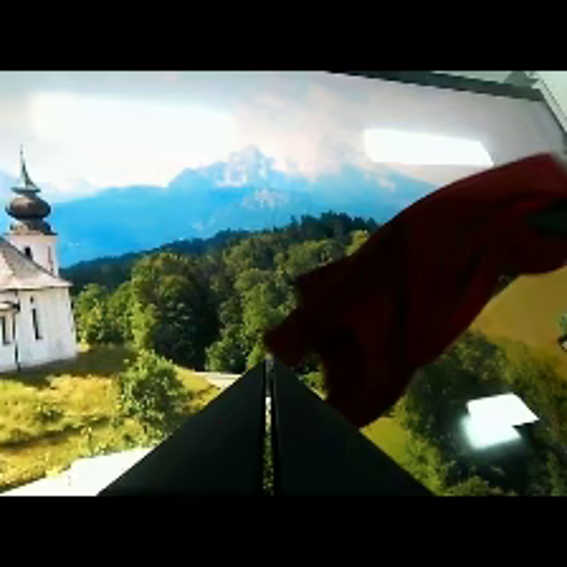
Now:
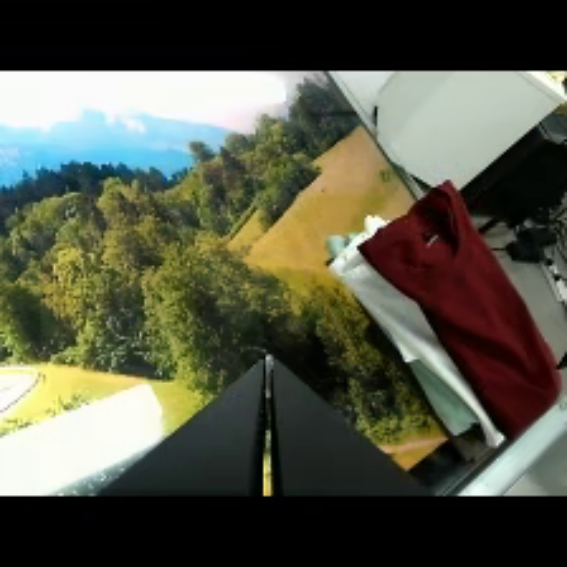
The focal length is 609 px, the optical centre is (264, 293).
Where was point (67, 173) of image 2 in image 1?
[325, 221]
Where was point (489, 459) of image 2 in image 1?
out of view
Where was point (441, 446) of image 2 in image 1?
out of view
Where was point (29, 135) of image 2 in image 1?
[299, 184]
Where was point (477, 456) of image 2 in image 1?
out of view
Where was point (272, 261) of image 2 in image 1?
[491, 328]
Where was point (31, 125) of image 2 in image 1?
[302, 176]
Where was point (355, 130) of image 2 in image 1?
out of view
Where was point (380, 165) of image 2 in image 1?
out of view
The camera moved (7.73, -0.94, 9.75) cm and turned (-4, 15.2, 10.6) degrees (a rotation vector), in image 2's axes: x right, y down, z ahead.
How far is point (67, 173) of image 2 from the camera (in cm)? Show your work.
Same point in image 1: (325, 221)
Lens distortion: small
Without the rotation = (325, 221) rotated by (4, -15.2, -10.6) degrees = (144, 181)
Parallax in x = 144 - 67 = 77 px
Pixels from centre = 144 - 264 = -120 px
Depth = (focal length * move right - pixels from centre * move ahead) / parallax = (609 * 7.73 - (-120) * 9.75) / 77 = (4707.57 - (-1170)) / 77 = 5877.57 / 77 = 76.3 cm
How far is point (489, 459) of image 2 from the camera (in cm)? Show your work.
Same point in image 1: out of view, so can't triangulate
Depth: about 89.2 cm
